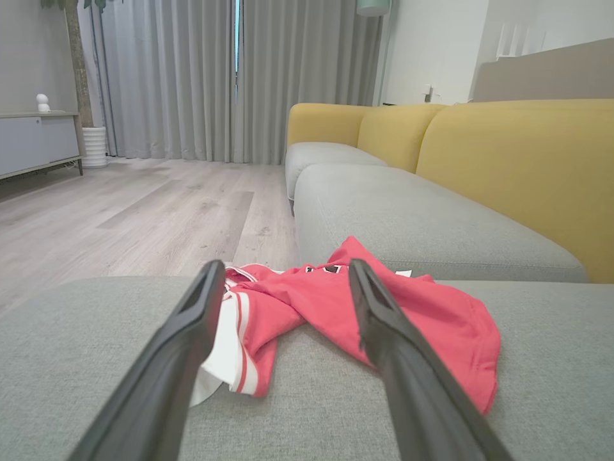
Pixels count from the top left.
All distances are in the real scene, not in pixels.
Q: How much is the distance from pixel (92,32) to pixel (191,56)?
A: A straight line from pixel (92,32) to pixel (191,56) would be 1.00 m long.
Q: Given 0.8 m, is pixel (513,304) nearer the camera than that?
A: yes
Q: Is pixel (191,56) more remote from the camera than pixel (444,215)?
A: yes
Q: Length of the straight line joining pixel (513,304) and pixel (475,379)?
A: From pixel (513,304) to pixel (475,379) it is 0.20 m.
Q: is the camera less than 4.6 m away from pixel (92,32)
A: yes
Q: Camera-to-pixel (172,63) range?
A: Along the camera's viewing axis, pixel (172,63) is 3.20 m out.
